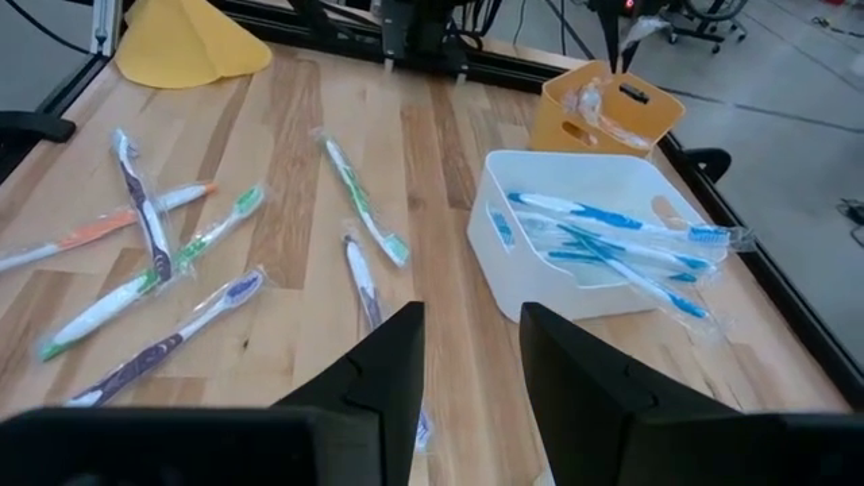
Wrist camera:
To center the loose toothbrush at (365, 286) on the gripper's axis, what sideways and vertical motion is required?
6.3 cm to the left, then 9.6 cm down
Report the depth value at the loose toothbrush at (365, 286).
34.4 cm
